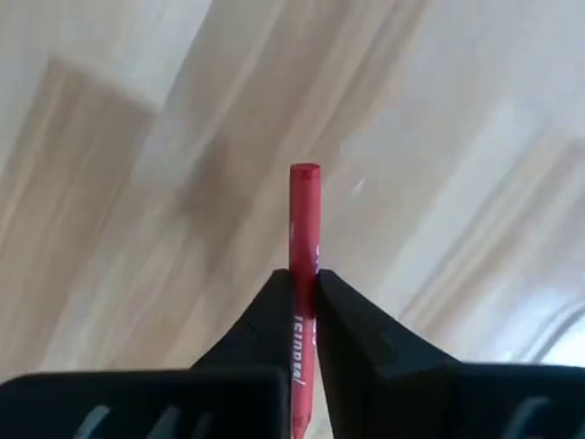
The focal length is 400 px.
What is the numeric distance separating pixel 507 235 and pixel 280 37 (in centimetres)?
10.2

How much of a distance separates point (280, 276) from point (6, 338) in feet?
0.320

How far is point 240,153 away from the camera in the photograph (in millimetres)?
121

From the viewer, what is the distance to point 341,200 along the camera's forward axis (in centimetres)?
13.0

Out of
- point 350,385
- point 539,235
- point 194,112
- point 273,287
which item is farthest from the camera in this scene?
point 539,235

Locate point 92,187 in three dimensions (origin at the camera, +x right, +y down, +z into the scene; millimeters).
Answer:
(-61, -10, 116)

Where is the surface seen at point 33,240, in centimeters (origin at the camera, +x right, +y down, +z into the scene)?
(-8.0, 0.7, 11.7)

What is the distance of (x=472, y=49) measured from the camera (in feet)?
0.405

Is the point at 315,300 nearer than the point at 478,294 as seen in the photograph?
Yes

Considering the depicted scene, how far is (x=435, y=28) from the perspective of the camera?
0.394ft

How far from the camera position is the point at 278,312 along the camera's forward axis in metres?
0.079

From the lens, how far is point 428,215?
5.37 inches

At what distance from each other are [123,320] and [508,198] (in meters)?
0.137

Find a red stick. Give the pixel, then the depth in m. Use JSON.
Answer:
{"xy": [304, 220], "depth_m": 0.098}

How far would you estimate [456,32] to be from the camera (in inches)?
4.78

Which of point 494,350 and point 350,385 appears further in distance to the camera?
point 494,350

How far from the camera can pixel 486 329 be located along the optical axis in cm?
15.3

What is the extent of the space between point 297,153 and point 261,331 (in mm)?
67
